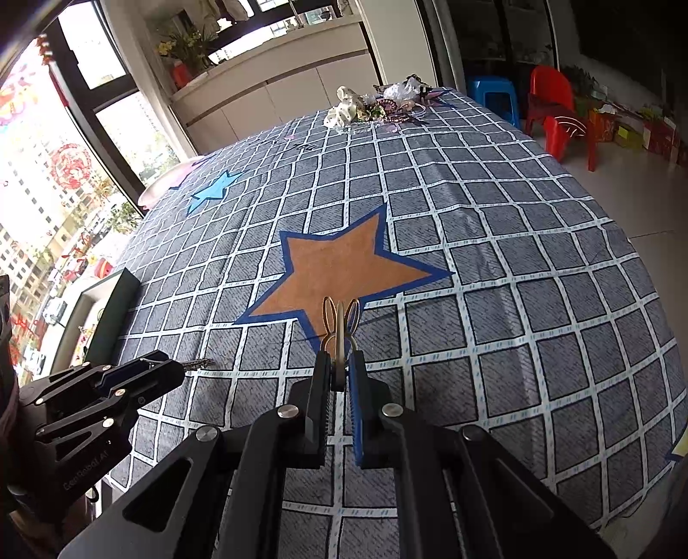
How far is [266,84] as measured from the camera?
3.407 feet

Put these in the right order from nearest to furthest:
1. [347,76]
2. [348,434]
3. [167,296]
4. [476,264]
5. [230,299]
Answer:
[348,434]
[476,264]
[230,299]
[167,296]
[347,76]

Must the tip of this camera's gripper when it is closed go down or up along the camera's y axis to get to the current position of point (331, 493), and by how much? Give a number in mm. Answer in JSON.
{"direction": "down", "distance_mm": 71}

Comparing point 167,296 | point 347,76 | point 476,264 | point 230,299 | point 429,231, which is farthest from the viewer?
point 347,76

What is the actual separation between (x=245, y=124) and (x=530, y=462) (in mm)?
1670

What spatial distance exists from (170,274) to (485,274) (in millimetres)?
335

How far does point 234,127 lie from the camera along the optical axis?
1225 mm

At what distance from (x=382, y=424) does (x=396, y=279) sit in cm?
12.4

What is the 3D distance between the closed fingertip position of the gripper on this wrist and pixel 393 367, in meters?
0.036

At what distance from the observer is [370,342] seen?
0.525 feet

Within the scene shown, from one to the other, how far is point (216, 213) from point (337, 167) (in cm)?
17.9

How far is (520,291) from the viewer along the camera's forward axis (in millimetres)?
143

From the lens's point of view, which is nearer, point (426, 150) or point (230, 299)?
point (230, 299)

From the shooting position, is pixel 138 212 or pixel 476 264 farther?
pixel 138 212

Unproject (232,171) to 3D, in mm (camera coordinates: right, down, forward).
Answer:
(-197, -230, 434)

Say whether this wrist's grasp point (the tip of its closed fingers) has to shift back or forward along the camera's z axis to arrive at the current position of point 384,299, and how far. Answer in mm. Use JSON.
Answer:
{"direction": "forward", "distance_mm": 43}

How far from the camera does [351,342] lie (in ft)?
0.499

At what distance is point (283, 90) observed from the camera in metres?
1.079

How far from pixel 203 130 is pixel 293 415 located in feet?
5.565

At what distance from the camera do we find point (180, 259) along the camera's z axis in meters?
0.299

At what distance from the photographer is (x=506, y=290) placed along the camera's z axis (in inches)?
5.80

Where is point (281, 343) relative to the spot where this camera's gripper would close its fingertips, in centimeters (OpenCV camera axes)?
(-4.0, -0.2, 5.0)

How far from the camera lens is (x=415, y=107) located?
0.375m

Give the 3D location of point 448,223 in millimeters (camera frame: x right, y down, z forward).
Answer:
(89, -57, 194)

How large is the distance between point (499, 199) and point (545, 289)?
0.103 m

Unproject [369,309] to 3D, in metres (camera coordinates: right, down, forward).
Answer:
(0.021, 0.010, 0.172)

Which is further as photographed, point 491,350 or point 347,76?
point 347,76
